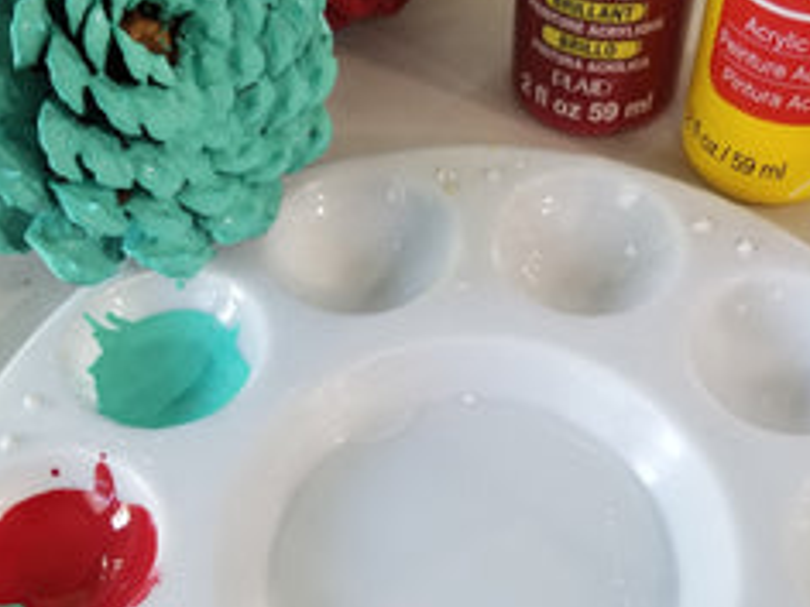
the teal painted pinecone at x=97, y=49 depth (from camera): 334 millimetres
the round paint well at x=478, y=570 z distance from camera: 356 millimetres
